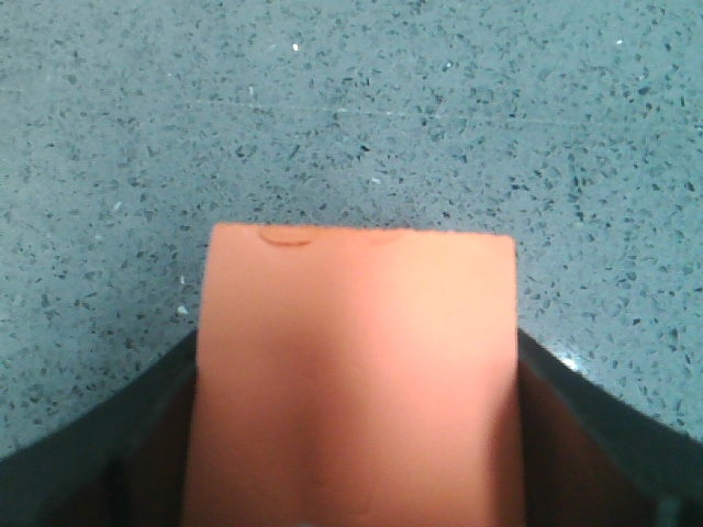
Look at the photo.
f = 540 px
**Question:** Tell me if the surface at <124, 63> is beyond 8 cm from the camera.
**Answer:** Yes.

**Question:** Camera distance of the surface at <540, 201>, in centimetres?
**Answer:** Approximately 16.6 cm.

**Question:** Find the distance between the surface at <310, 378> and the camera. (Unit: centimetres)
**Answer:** Its depth is about 9.6 cm.

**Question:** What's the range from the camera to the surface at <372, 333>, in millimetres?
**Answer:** Depth: 98 mm.

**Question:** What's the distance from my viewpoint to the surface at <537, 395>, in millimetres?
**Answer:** Roughly 90 mm.

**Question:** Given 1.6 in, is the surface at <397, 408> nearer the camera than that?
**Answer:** No.

